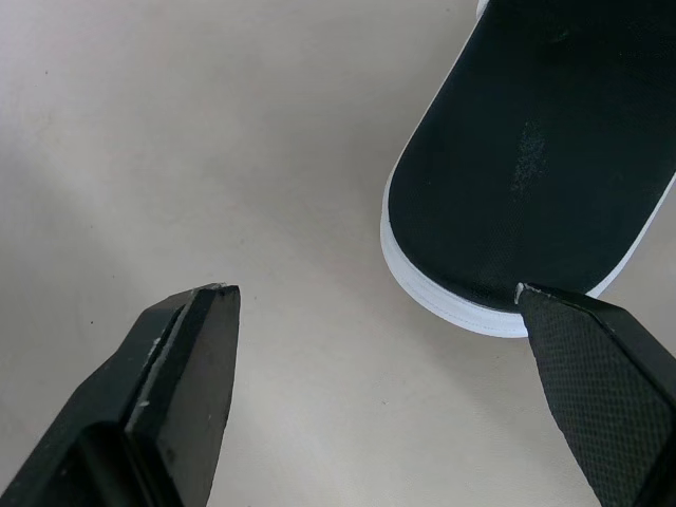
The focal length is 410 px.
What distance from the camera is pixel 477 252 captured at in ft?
0.375

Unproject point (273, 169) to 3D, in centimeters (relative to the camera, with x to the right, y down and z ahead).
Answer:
(-2.7, -3.6, 16.8)

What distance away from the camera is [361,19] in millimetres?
187

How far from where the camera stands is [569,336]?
0.078 m

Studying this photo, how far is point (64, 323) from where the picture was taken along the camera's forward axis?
16.2cm

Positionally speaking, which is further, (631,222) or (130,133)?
(130,133)

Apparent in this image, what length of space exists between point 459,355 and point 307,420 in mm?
53

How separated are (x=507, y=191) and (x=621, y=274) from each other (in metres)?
0.050

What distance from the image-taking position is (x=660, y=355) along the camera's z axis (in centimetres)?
6.3

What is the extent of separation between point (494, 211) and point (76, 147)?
189mm

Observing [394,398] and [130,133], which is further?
[130,133]

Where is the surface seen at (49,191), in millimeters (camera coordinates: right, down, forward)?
(-132, -30, 187)

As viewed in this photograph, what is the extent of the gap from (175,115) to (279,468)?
0.154m

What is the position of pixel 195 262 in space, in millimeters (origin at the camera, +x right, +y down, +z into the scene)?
(-55, 2, 161)

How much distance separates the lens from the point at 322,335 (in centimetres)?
14.2

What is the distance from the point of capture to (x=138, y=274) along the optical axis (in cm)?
16.4

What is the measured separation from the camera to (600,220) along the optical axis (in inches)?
4.41

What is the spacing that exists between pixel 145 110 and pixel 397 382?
0.166 m

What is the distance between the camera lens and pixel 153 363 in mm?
61

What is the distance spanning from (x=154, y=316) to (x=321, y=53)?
15.3 cm
